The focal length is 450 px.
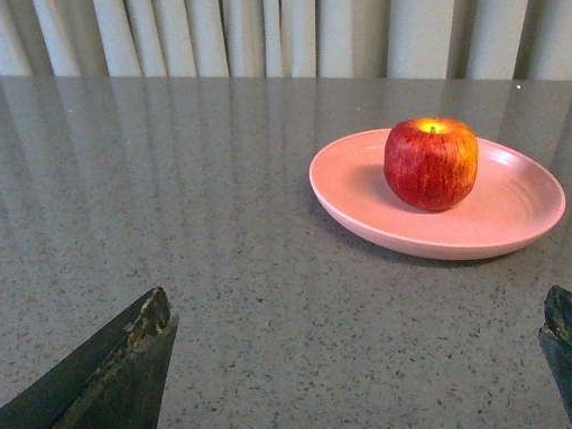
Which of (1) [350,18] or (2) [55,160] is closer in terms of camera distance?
(2) [55,160]

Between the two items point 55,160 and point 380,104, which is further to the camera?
point 380,104

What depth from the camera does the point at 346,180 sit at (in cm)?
38.5

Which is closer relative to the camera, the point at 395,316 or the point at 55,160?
the point at 395,316

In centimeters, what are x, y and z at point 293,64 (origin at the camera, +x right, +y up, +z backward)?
(1.2, 24.1, -70.9)

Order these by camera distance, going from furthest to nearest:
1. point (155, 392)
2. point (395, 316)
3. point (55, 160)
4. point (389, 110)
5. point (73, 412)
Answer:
point (389, 110), point (55, 160), point (395, 316), point (155, 392), point (73, 412)

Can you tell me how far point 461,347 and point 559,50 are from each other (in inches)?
24.57

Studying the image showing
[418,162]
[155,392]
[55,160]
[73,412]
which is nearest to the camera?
[73,412]

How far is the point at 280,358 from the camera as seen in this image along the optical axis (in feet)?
0.769

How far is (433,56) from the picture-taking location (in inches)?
26.85

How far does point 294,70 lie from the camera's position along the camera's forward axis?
0.712 metres

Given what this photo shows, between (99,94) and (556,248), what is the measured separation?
1.966 ft

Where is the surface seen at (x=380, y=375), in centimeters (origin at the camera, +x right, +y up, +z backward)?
(4.7, -8.0, -22.3)

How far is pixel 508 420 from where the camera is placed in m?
0.199

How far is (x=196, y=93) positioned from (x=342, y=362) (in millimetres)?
501

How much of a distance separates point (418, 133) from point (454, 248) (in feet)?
0.311

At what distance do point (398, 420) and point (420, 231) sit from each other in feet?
0.508

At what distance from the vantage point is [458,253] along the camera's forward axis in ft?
0.899

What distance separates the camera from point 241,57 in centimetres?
69.9

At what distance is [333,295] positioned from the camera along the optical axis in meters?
0.274

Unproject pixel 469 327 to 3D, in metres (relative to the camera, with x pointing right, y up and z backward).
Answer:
(0.103, -0.064, -0.248)

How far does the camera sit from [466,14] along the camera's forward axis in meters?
0.671

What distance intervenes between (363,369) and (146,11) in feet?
2.069
